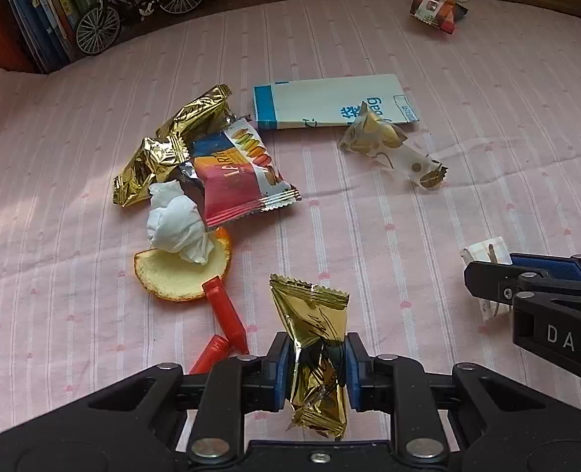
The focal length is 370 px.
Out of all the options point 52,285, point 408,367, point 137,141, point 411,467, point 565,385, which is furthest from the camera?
point 137,141

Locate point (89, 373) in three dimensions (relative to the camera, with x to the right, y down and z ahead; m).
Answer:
(-0.135, 0.088, 0.203)

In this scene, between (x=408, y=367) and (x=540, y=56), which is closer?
(x=408, y=367)

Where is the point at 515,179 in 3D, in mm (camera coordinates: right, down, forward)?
(163, -44, 229)

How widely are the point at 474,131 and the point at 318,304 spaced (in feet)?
0.651

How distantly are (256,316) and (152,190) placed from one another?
104 millimetres

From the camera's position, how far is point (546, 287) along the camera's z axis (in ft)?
0.369

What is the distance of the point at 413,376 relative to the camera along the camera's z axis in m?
0.086

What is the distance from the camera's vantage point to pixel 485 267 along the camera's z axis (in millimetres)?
165

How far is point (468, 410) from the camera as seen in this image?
0.239 feet

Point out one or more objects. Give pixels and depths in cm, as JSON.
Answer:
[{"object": "red snack bag", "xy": [239, 173], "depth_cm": 21.9}, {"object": "pink striped cloth", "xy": [494, 180], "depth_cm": 23.0}, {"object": "spotted wrapper", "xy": [391, 146], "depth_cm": 22.2}, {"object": "orange packet", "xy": [435, 11], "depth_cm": 29.6}, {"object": "gold foil wrapper", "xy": [315, 337], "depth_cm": 14.2}, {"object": "blue-white paper bag", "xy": [332, 102], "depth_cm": 27.2}]

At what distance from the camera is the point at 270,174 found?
223 millimetres

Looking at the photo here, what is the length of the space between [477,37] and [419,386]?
0.375m

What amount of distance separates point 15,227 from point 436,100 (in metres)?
0.384

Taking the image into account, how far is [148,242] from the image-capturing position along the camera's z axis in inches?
9.38

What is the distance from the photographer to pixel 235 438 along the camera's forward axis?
0.062m

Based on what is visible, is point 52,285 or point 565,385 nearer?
point 565,385

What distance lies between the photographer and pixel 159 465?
5.1 cm
